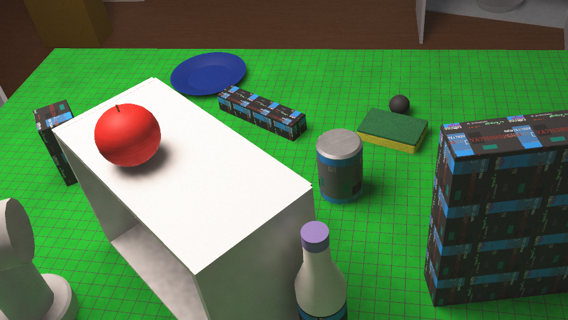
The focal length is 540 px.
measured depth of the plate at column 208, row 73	1239 mm
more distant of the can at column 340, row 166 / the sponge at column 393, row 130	the sponge
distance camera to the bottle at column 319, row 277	593 mm
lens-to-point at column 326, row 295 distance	602 mm
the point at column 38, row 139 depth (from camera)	1128 mm
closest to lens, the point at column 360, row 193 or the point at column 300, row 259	the point at column 300, row 259
